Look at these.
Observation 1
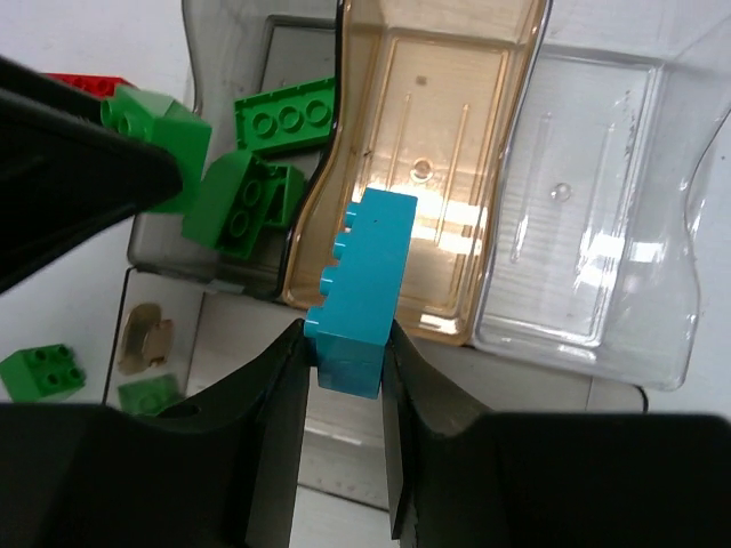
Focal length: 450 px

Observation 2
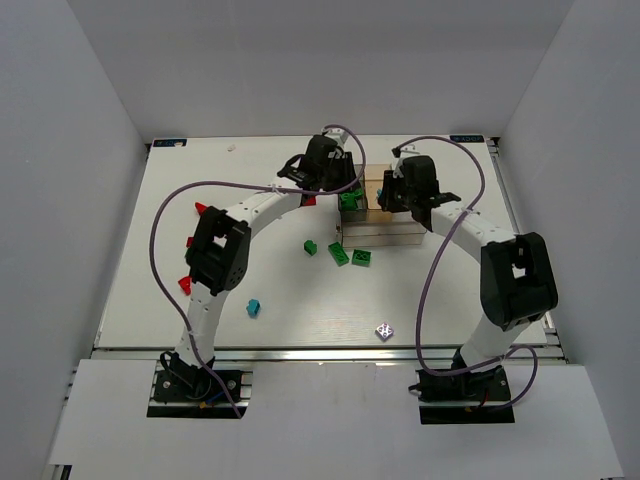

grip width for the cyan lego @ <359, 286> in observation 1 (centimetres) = 2.3
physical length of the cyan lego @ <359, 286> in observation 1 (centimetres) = 6.8
